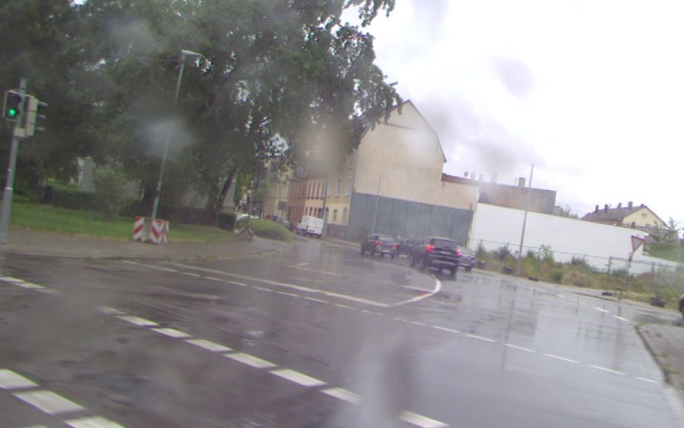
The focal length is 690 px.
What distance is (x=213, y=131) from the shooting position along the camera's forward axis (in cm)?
4174

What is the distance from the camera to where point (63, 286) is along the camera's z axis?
1080 centimetres

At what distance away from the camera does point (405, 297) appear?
16.2 m

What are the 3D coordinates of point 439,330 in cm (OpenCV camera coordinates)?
(155, 176, 1073)

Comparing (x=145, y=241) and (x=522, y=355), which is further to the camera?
(x=145, y=241)

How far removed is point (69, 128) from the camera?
970 inches

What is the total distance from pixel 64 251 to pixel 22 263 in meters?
3.35

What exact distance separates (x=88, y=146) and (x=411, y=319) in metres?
16.0

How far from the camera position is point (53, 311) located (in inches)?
332

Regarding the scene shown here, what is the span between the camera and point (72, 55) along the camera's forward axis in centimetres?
2257

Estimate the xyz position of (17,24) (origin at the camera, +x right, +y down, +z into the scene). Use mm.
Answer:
(-8692, -4915, 20354)

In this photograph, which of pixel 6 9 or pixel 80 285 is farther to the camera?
pixel 6 9

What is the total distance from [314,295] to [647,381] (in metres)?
6.73

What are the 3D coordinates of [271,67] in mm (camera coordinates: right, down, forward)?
(-3573, -7420, 37759)

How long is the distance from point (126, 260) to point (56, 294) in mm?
7578

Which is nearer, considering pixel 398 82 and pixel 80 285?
pixel 80 285

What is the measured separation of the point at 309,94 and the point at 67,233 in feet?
47.2

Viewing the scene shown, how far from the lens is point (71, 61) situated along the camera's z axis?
21604 mm

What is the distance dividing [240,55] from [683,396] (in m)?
35.8

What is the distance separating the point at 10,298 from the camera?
355 inches

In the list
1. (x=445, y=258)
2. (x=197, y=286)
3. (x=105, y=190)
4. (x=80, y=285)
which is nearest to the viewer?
(x=80, y=285)

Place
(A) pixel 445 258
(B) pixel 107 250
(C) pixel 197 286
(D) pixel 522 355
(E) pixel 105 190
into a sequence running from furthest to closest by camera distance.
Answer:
(A) pixel 445 258, (E) pixel 105 190, (B) pixel 107 250, (C) pixel 197 286, (D) pixel 522 355

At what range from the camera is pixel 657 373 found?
9.88 m
